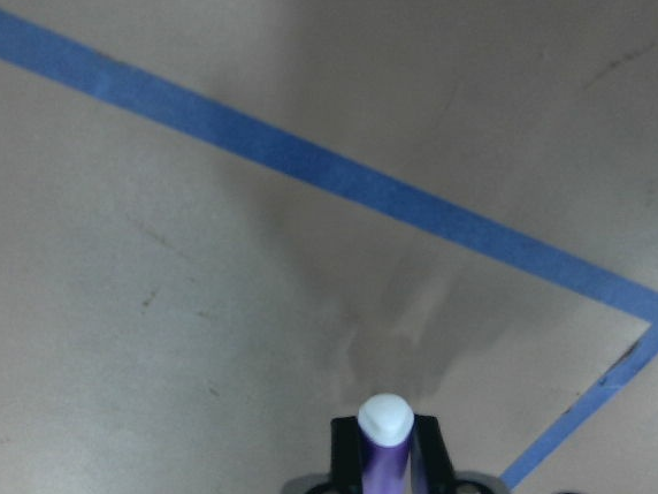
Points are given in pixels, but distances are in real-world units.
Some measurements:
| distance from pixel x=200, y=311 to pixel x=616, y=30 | 12.4 centimeters |
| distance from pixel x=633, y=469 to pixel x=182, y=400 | 17.4 centimeters |
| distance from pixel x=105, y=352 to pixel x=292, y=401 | 5.9 centimeters |
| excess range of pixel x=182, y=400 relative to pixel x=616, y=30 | 5.5 centimeters |
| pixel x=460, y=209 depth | 13.7 centimeters |
